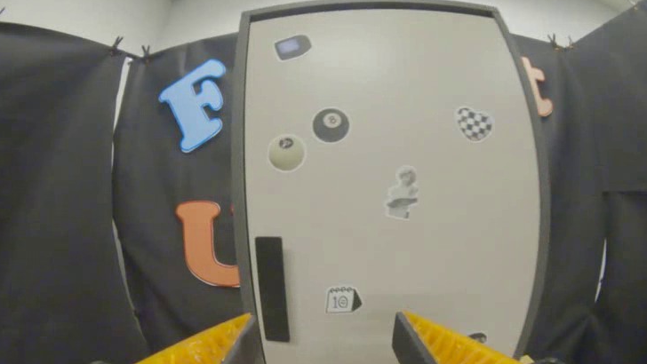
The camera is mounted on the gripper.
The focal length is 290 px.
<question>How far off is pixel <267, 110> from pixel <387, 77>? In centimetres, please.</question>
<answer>15</answer>
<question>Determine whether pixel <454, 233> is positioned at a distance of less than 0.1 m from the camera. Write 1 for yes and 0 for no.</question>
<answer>0</answer>
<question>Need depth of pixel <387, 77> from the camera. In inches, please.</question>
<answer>13</answer>
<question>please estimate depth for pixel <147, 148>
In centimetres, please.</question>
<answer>92</answer>
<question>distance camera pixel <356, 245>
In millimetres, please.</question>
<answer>316</answer>
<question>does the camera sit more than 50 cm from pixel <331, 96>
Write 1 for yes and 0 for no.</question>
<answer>0</answer>
